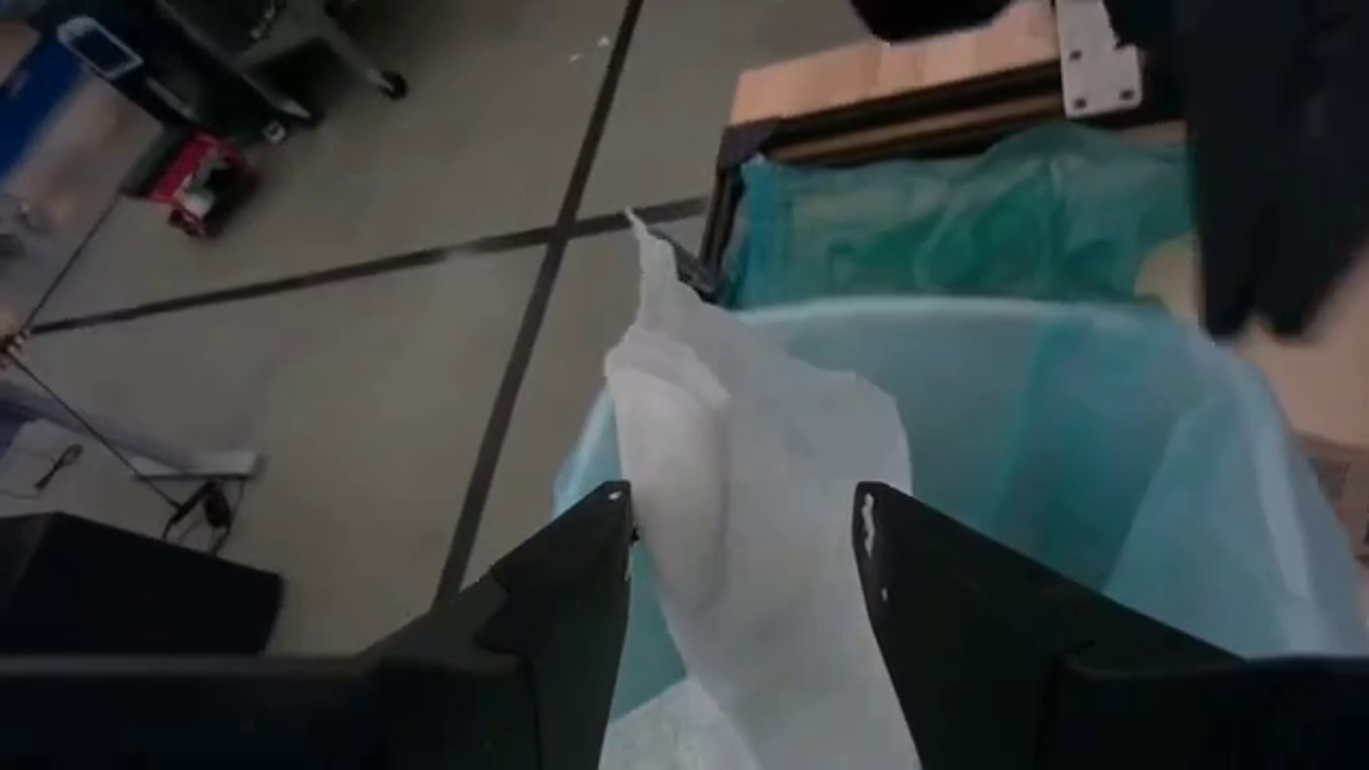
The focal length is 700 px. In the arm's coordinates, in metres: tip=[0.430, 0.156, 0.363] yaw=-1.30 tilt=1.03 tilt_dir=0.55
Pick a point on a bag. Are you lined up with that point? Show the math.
Bag: at (1070, 448)
Going straight down, the gripper lands at: (784, 547)
Offset right in the picture ~ 0.060 m
Offset up in the picture ~ 0.050 m
Picture right, in the arm's axes = (cos(yaw), sin(yaw)) = (cos(-1.30), sin(-1.30)) = (0.267, -0.964)
Picture up, in the arm's axes = (-sin(yaw), cos(yaw)) = (0.964, 0.267)
Move = offset right * picture right + offset up * picture up = 0.060 * (0.267, -0.964) + 0.050 * (0.964, 0.267) = (0.064, -0.044) m
Goal = tip + move = (0.430, 0.156) + (0.064, -0.044) = (0.494, 0.112) m
Length of the move = sqrt(0.064**2 + (-0.044)**2) = 0.078 m
Lined up (within 0.02 m)? 0.078 >= 0.02, so no
